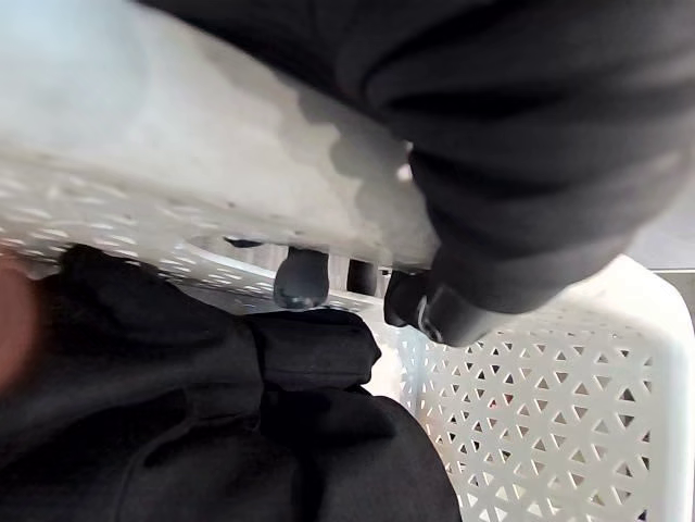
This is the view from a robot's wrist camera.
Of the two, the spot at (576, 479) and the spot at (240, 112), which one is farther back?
spot at (576, 479)

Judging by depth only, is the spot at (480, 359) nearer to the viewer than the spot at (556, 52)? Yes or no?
no

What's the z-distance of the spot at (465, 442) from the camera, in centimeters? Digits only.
20.5

